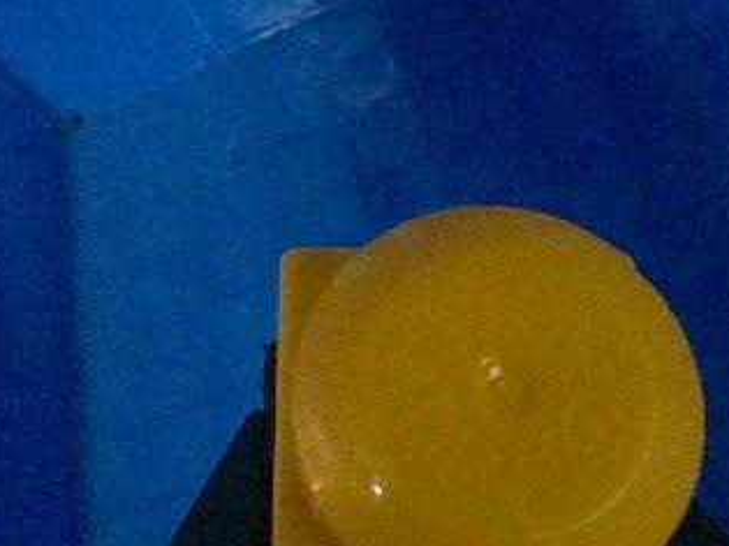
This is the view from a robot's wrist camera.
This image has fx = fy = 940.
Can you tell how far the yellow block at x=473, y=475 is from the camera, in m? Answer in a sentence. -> The yellow block at x=473, y=475 is at a depth of 0.065 m.
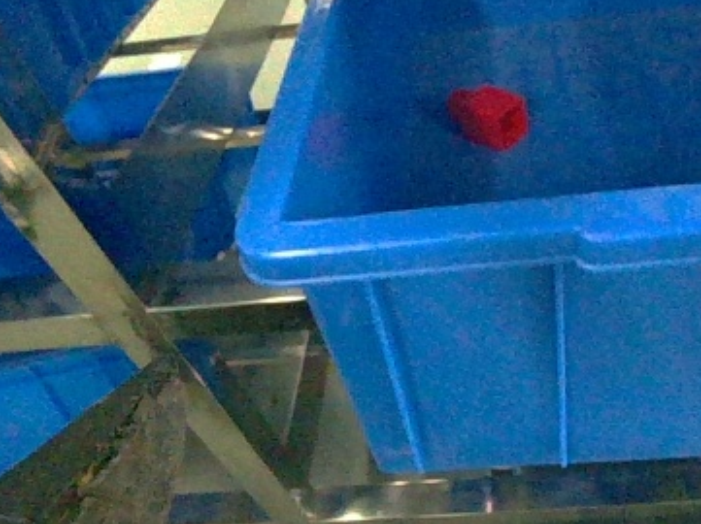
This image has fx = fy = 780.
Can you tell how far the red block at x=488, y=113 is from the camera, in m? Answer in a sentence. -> The red block at x=488, y=113 is at a depth of 0.546 m.
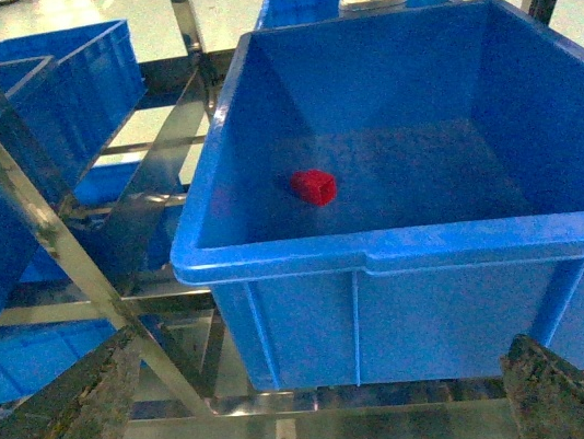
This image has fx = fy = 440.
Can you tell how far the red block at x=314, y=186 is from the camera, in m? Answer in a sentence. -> The red block at x=314, y=186 is at a depth of 0.557 m.
